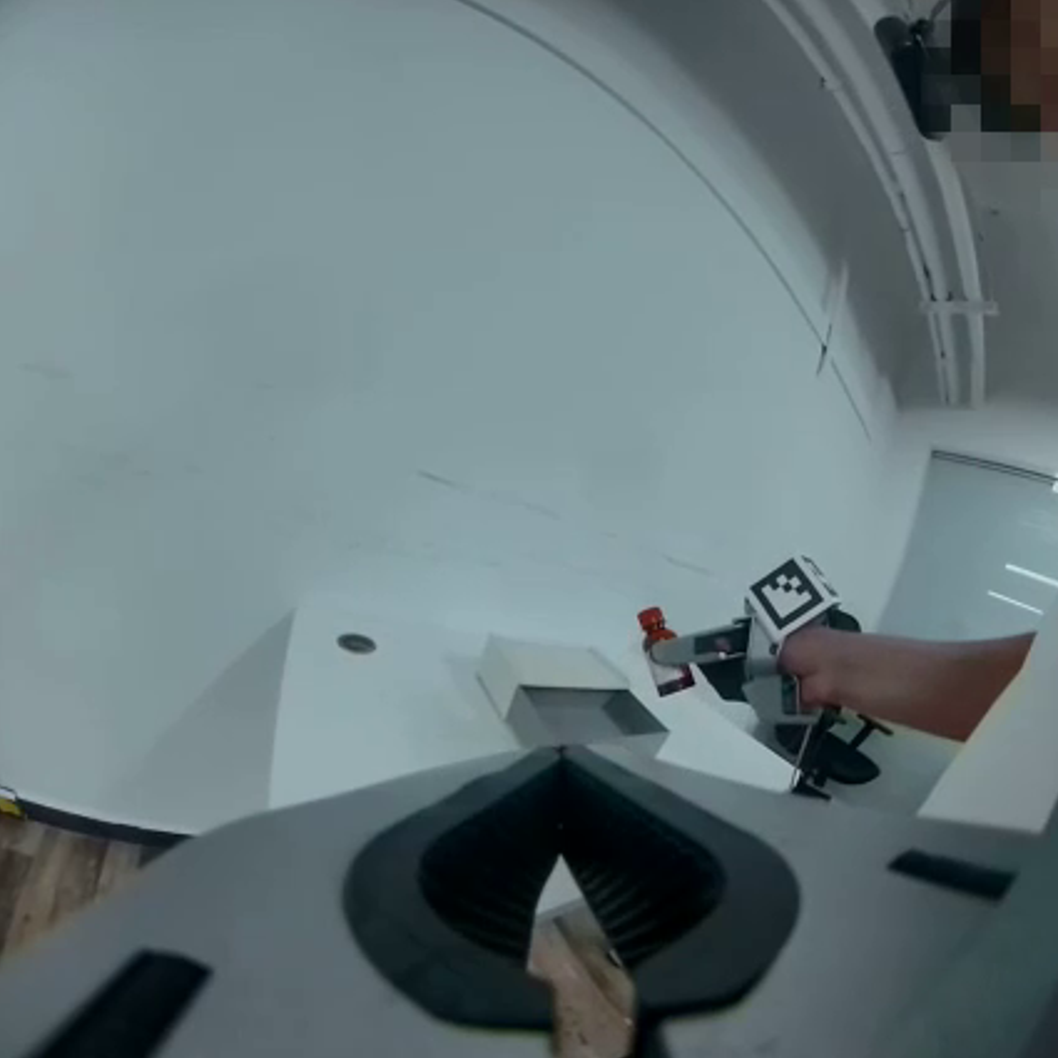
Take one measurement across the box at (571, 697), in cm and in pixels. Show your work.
Real span ≈ 27.1 cm
Edges: (480, 686), (646, 707)
Span in the image = √((646 - 480)² + (707 - 686)²) = 167 px
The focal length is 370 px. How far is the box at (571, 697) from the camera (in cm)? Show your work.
Depth = focal length · real span / span in the image = 370 · 27.1 / 167 = 60.0 cm
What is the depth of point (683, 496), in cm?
98.4
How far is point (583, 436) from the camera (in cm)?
78.2
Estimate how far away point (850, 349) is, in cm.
129.3
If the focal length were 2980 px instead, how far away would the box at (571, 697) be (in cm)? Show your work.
Depth = focal length · real span / span in the image = 2980 · 27.1 / 167 = 483.6 cm
